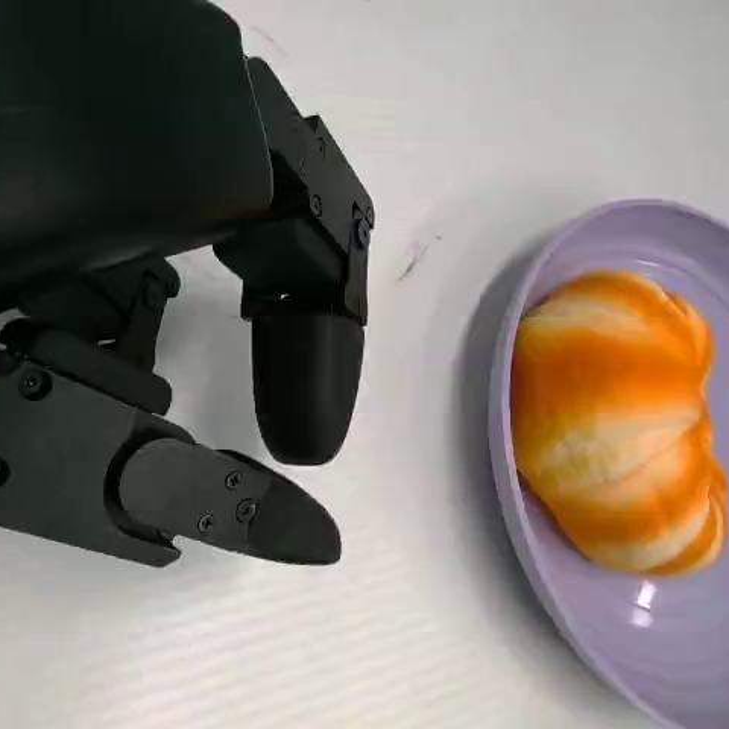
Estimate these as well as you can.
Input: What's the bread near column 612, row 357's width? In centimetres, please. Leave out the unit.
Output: 5.8
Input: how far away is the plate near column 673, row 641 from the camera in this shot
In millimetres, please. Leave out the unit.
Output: 218
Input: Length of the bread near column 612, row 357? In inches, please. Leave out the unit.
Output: 3.9
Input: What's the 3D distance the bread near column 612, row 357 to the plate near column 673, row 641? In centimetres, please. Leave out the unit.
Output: 12.1
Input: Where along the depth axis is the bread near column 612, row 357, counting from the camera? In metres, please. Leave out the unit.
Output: 0.179
